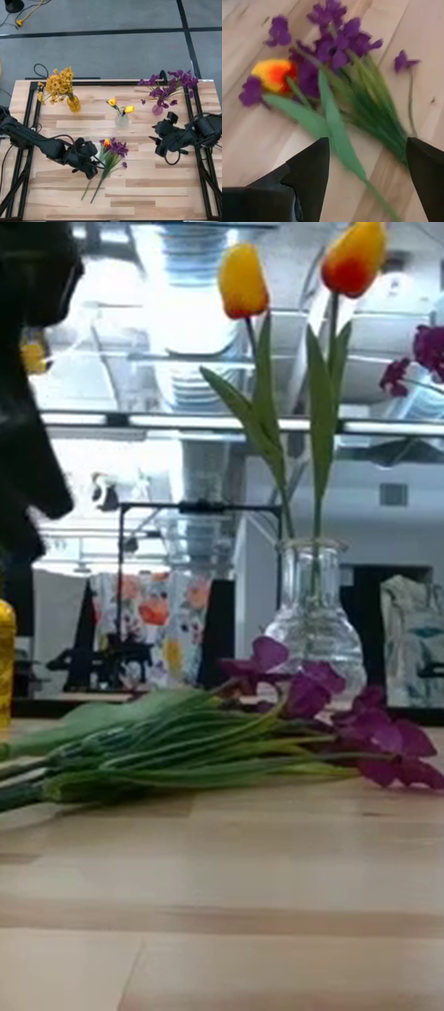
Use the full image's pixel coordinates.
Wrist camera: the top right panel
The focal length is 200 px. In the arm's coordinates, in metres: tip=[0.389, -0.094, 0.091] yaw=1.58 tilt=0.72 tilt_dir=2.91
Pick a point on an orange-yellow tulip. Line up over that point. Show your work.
Orange-yellow tulip: pixel (274, 73)
Spot straight below the gripper: (343, 162)
Error right in the picture: about -0.067 m
Error up in the picture: about 0.076 m
Picture right, in the arm's axes = (cos(yaw), sin(yaw)) = (cos(1.58), sin(1.58)) = (-0.009, 1.000)
Picture up, in the arm's axes = (-sin(yaw), cos(yaw)) = (-1.000, -0.009)
Move = error right * picture right + error up * picture up = -0.067 * (-0.009, 1.000) + 0.076 * (-1.000, -0.009) = (-0.075, -0.068) m
New position = tip + move = (0.389, -0.094) + (-0.075, -0.068) = (0.314, -0.162) m
Distance to move = sqrt((-0.075)^2 + (-0.068)^2) = 0.101 m
Lined up to begin with (within 0.02 m)? 0.101 >= 0.02, so no
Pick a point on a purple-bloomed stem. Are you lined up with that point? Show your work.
Purple-bloomed stem: pixel (335, 37)
Spot straight below the gripper: (343, 162)
Error right in the picture: about -0.014 m
Error up in the picture: about 0.116 m
Picture right, in the arm's axes = (cos(yaw), sin(yaw)) = (cos(1.58), sin(1.58)) = (-0.009, 1.000)
Picture up, in the arm's axes = (-sin(yaw), cos(yaw)) = (-1.000, -0.009)
Move = error right * picture right + error up * picture up = -0.014 * (-0.009, 1.000) + 0.116 * (-1.000, -0.009) = (-0.116, -0.015) m
New position = tip + move = (0.389, -0.094) + (-0.116, -0.015) = (0.273, -0.109) m
Distance to move = sqrt((-0.116)^2 + (-0.015)^2) = 0.117 m
Lined up (within 0.02 m)? 0.117 >= 0.02, so no
